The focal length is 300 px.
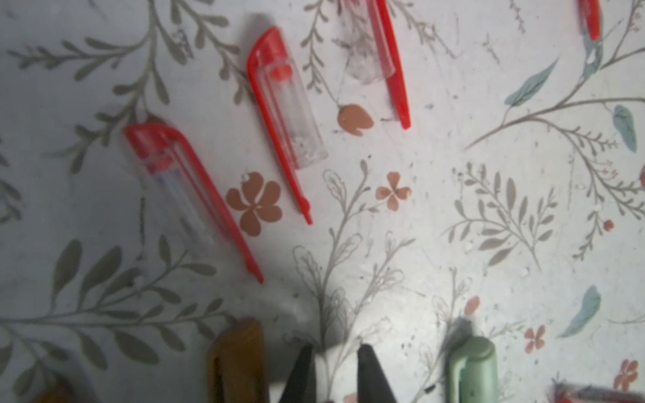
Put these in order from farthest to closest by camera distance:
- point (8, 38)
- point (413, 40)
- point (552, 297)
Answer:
point (552, 297) → point (413, 40) → point (8, 38)

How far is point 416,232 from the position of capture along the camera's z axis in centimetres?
10.6

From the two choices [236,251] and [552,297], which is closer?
[236,251]

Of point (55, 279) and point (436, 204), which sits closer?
point (55, 279)

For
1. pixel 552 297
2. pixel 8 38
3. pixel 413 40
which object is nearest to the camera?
pixel 8 38

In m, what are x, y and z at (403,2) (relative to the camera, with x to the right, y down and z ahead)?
(0.026, -0.059, 0.093)

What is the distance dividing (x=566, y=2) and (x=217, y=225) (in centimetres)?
14.4

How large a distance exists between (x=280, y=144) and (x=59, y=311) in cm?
7.2

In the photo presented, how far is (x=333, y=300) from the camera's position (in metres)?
0.102

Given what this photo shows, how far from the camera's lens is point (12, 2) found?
0.071m

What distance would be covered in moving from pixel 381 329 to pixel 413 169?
5.4 cm

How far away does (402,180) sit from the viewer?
102 millimetres

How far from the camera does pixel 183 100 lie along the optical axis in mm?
82

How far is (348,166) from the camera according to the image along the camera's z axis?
9.6 centimetres

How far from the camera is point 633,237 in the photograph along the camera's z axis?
0.134 meters

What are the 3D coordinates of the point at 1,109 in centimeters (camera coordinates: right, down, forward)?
(-7.6, -2.1, 7.4)

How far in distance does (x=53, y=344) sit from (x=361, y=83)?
10.9 cm

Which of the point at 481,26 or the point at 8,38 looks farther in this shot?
the point at 481,26

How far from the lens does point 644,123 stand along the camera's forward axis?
126mm

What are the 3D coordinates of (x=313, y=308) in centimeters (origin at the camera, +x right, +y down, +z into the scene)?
(-0.3, 3.3, 10.1)

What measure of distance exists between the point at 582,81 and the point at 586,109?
0.035 feet

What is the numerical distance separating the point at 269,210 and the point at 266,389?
5.0 centimetres

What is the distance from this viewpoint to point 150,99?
8.1 cm
